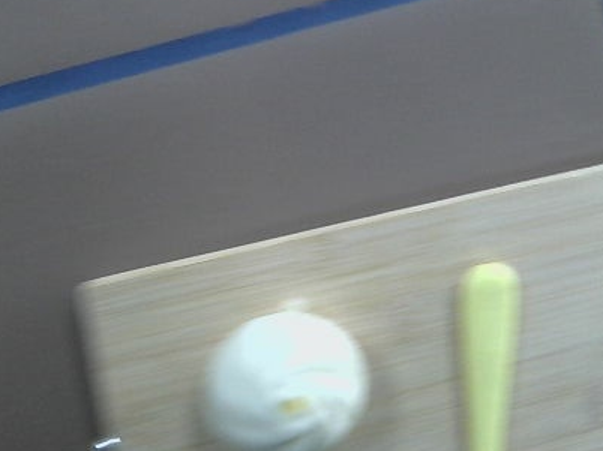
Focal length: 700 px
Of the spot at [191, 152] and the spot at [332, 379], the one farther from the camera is the spot at [191, 152].
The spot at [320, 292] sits 28 cm from the camera.
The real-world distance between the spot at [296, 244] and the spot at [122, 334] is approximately 8 cm.
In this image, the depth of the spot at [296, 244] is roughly 28 cm.
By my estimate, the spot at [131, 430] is 27 cm from the camera.
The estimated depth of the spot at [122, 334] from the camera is 27 cm.
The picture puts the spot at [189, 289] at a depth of 27 cm.
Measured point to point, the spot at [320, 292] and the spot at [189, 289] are 5 cm apart.
